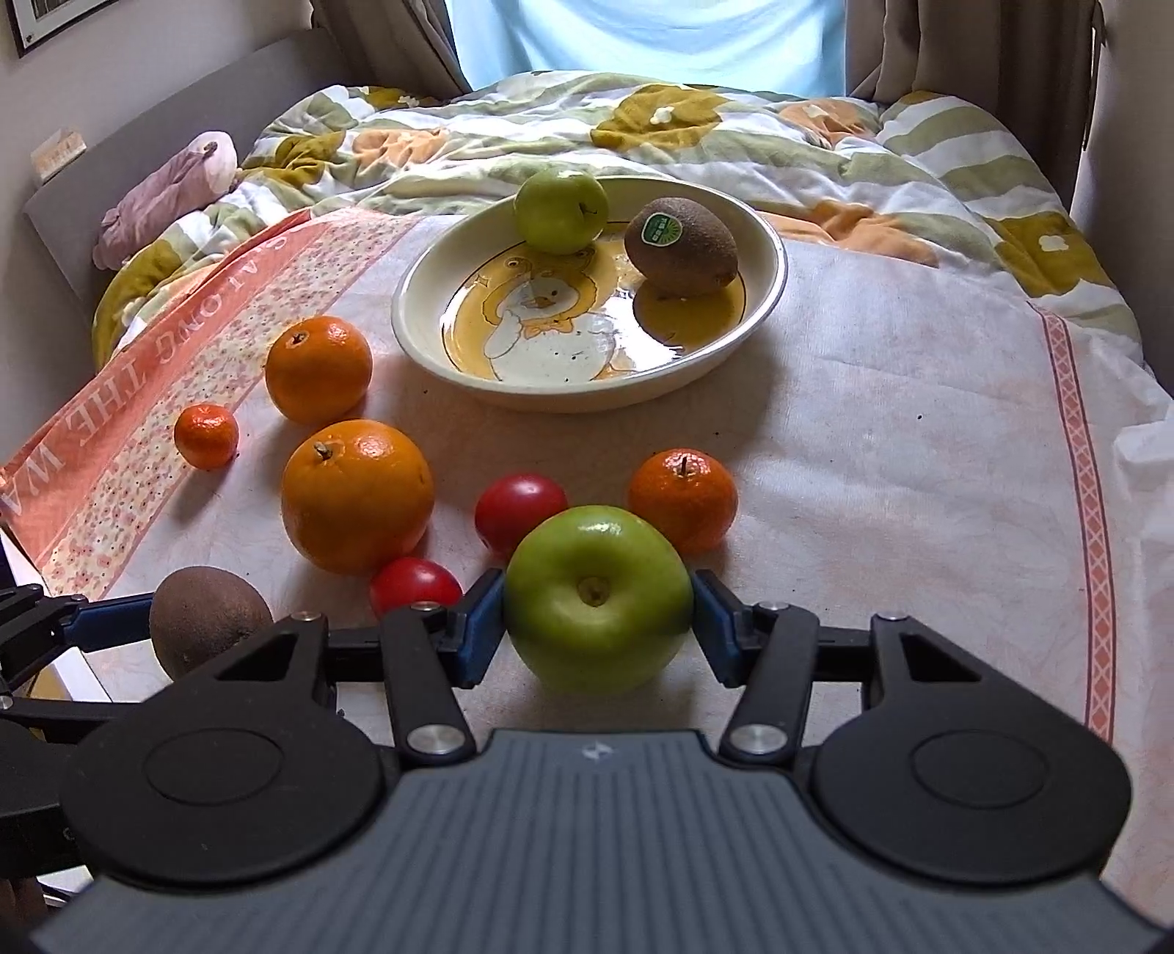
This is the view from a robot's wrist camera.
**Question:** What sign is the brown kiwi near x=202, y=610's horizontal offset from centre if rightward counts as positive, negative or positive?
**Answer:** Negative.

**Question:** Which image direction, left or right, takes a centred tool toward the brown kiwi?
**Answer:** Left.

